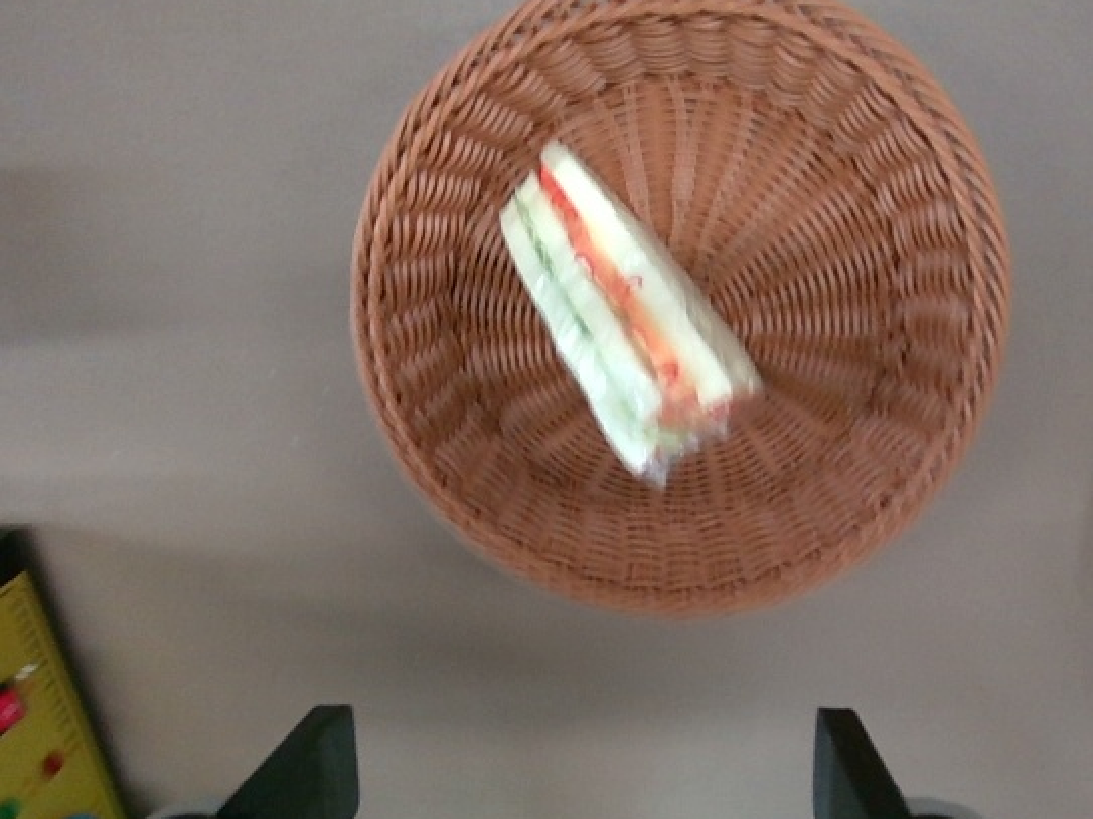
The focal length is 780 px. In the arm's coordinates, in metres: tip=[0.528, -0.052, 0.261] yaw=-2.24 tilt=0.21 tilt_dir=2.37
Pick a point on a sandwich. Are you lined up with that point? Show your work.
Sandwich: pixel (622, 306)
Spot straight below the gripper: (634, 379)
Offset right in the image ≈ -0.001 m
Offset up in the image ≈ 0.056 m
Image right, in the arm's axes = (cos(yaw), sin(yaw)) = (cos(-2.24), sin(-2.24)) = (-0.620, -0.784)
Image up, in the arm's axes = (-sin(yaw), cos(yaw)) = (0.784, -0.620)
Move = offset right · image right + offset up · image up = -0.001 · (-0.620, -0.784) + 0.056 · (0.784, -0.620) = (0.045, -0.034) m
Target = tip + move = (0.528, -0.052) + (0.045, -0.034) = (0.573, -0.086) m
Distance to move = √(0.045² + (-0.034)²) = 0.056 m
Lined up (within 0.02 m)? 0.056 ≥ 0.02, so no
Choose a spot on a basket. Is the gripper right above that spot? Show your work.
Basket: pixel (886, 461)
Spot straight below the gripper: (634, 379)
Offset right in the image ≈ 0.128 m
Offset up in the image ≈ -0.033 m
Image right, in the arm's axes = (cos(yaw), sin(yaw)) = (cos(-2.24), sin(-2.24)) = (-0.620, -0.784)
Image up, in the arm's axes = (-sin(yaw), cos(yaw)) = (0.784, -0.620)
Move = offset right · image right + offset up · image up = 0.128 · (-0.620, -0.784) + (-0.033) · (0.784, -0.620) = (-0.105, -0.080) m
Target = tip + move = (0.528, -0.052) + (-0.105, -0.080) = (0.423, -0.132) m
Distance to move = √((-0.105)² + (-0.080)²) = 0.132 m
Lined up (within 0.02 m)? 0.132 ≥ 0.02, so no
